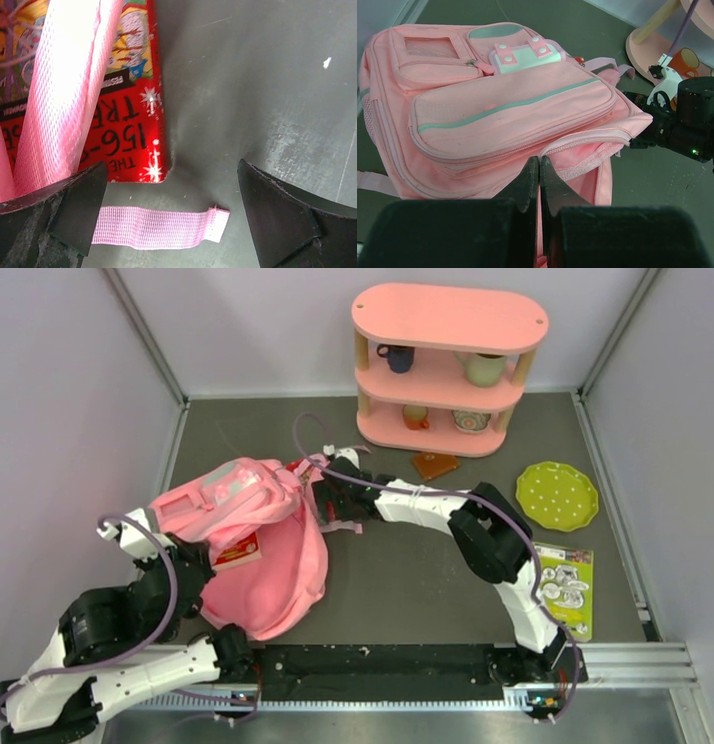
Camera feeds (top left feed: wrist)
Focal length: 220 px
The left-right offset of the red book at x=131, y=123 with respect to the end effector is 0.025 metres to the left.
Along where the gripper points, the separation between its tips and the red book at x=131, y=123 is 0.014 metres.
